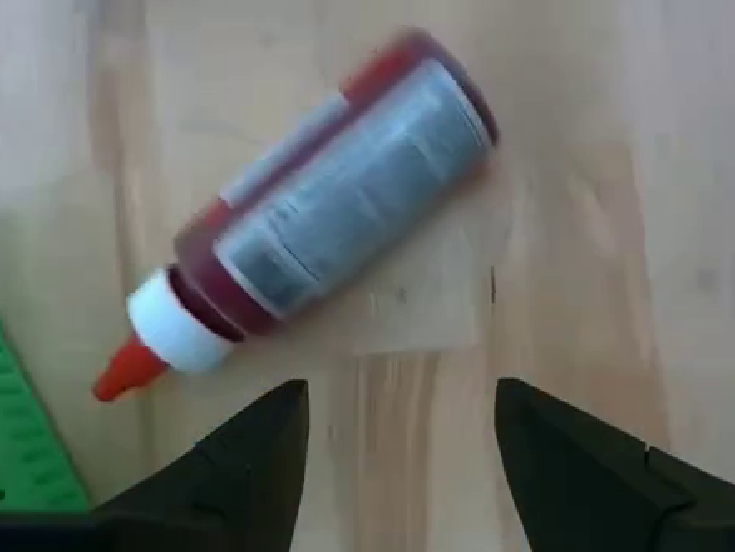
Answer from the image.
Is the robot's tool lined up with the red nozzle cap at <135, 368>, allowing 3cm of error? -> Nope.
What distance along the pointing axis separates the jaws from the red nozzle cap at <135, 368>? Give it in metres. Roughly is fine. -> Roughly 0.03m.
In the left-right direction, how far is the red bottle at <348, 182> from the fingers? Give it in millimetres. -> 12mm left.
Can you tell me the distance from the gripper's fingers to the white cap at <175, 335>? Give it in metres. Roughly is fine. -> Roughly 0.06m.
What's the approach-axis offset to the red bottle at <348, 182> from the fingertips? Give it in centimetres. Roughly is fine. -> Roughly 2cm.
